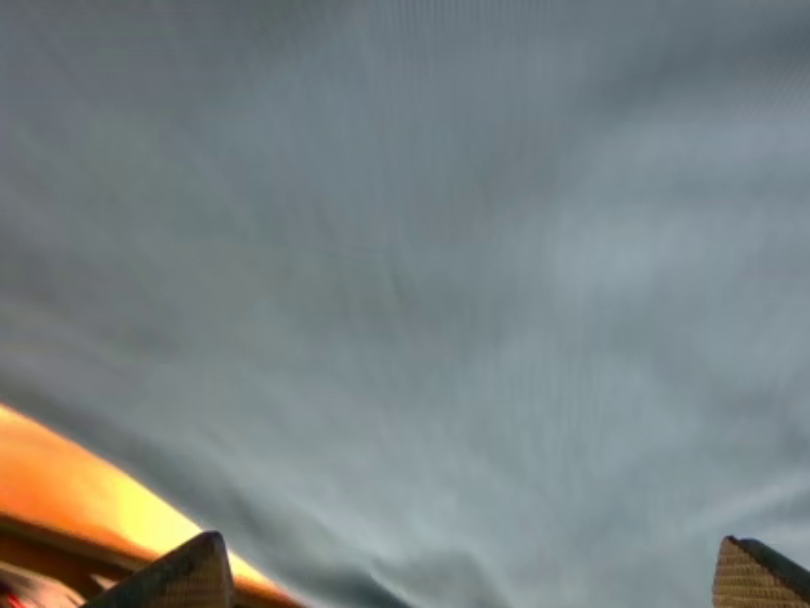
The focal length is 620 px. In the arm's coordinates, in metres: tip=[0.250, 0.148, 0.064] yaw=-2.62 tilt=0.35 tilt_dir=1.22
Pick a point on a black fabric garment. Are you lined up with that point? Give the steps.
Black fabric garment: pixel (519, 292)
Spot straight below the gripper: (571, 299)
Error right in the image ≈ -0.013 m
Error up in the image ≈ -0.001 m
Image right, in the arm's axes = (cos(yaw), sin(yaw)) = (cos(-2.62), sin(-2.62)) = (-0.867, -0.498)
Image up, in the arm's axes = (-sin(yaw), cos(yaw)) = (0.498, -0.867)
Move = error right × image right + error up × image up = -0.013 × (-0.867, -0.498) + (-0.001) × (0.498, -0.867) = (0.011, 0.007) m
Target = tip + move = (0.250, 0.148) + (0.011, 0.007) = (0.261, 0.155) m
Distance to move = √(0.011² + 0.007²) = 0.013 m
Lined up (within 0.02 m)? 0.013 < 0.02, so yes
